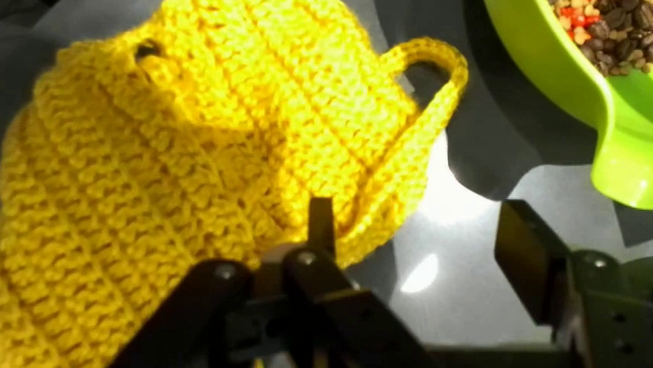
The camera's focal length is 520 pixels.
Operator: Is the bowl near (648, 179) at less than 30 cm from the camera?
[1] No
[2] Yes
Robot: 2
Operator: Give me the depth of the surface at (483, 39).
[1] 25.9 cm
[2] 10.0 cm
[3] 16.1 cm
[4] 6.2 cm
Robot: 1
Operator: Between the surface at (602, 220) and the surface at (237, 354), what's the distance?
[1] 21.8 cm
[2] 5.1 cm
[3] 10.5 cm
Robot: 1
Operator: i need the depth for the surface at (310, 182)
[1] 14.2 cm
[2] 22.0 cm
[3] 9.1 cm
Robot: 2
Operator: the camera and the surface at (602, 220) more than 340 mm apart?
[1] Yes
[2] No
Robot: 2
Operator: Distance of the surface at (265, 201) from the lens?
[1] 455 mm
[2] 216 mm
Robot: 2
